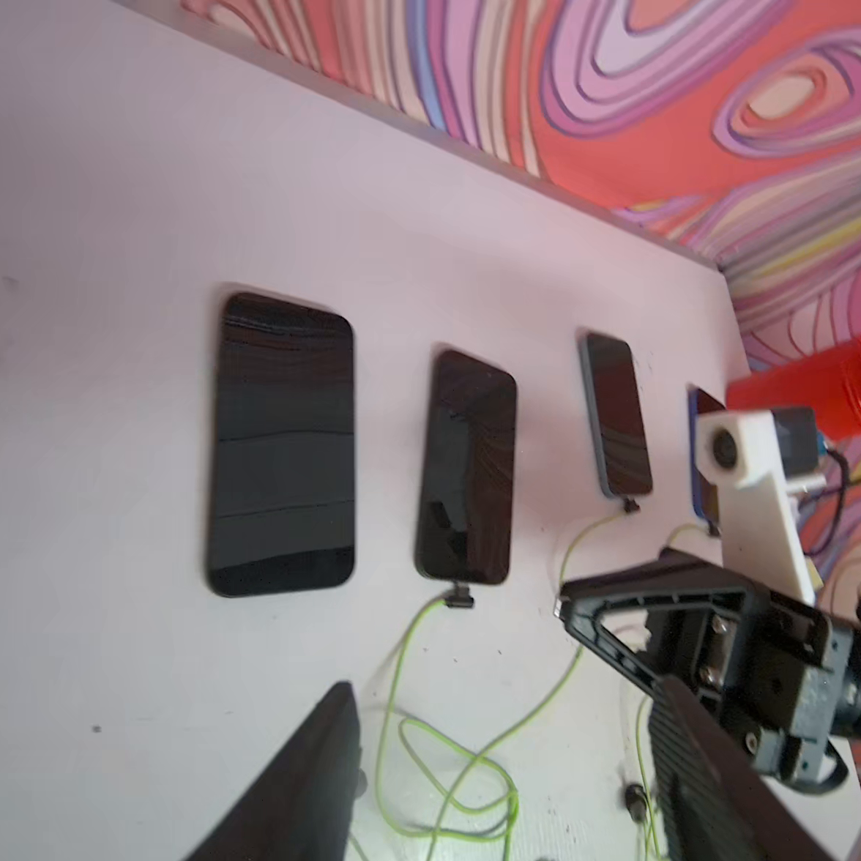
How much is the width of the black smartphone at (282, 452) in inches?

Looks like 2.8 inches.

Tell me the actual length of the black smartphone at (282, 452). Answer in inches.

Estimated 5.8 inches.

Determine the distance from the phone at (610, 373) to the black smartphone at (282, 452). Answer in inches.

The distance is about 12.2 inches.

